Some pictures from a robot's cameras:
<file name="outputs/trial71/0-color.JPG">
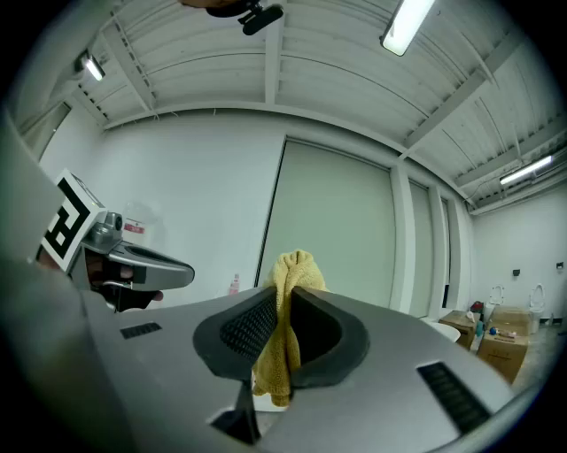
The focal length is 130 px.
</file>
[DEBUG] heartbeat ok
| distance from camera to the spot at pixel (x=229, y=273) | 1018 mm |
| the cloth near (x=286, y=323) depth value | 99 mm |
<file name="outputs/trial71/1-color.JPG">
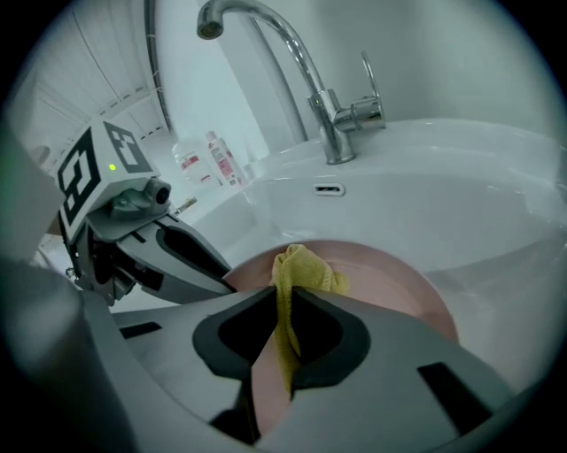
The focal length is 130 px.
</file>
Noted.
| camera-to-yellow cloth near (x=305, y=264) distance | 115 mm |
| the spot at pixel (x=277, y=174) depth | 285 mm |
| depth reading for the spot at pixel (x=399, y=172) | 108 mm |
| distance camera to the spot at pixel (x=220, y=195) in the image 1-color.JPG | 461 mm |
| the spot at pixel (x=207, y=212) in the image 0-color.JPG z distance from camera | 1115 mm |
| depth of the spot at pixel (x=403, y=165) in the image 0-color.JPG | 1480 mm |
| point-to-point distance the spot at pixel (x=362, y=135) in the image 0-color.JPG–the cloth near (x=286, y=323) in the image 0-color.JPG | 2153 mm |
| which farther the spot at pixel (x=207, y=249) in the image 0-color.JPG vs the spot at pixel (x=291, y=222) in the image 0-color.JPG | the spot at pixel (x=291, y=222) in the image 0-color.JPG |
